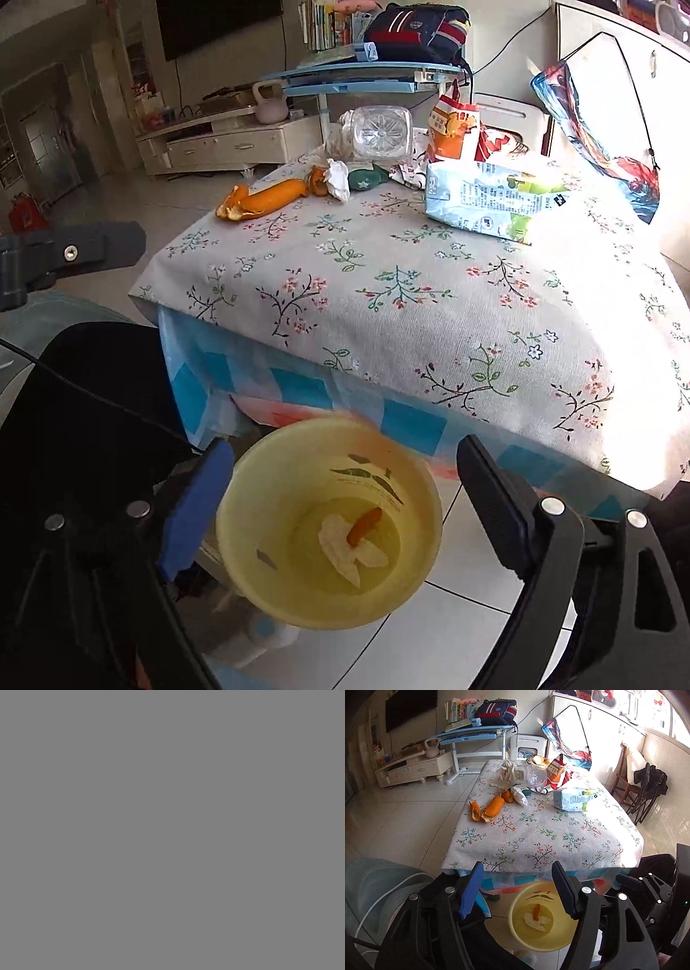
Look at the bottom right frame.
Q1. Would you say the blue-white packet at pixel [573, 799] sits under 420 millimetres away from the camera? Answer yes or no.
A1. yes

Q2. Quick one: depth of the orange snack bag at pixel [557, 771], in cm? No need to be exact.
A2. I'd estimate 30 centimetres.

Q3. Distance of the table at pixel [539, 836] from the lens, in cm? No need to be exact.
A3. Somewhere near 25 centimetres.

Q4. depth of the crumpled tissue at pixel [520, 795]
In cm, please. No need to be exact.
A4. The camera is 30 centimetres from the crumpled tissue at pixel [520, 795].

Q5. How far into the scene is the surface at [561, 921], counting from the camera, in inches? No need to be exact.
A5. Looks like 16 inches.

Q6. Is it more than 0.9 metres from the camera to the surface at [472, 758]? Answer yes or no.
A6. yes

